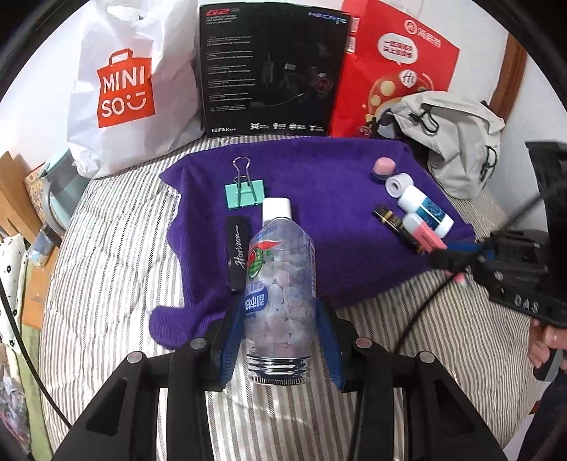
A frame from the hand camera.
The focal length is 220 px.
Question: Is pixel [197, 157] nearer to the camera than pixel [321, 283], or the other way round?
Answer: pixel [321, 283]

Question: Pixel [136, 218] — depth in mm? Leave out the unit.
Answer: 226

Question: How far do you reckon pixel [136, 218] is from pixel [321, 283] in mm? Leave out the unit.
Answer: 229

